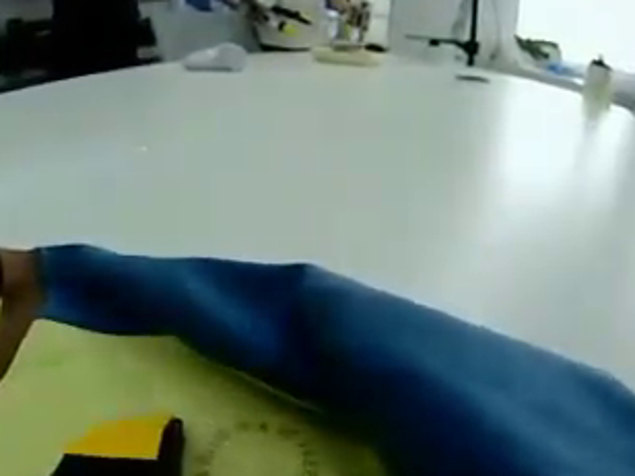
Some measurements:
depth from camera for the white table at x=407, y=188
Answer:
12.2 inches
depth from camera for the spot at x=411, y=81
Answer:
35.1 inches
depth from camera for the spot at x=102, y=172
Answer:
11.9 inches
depth from camera for the spot at x=48, y=223
Answer:
8.8 inches
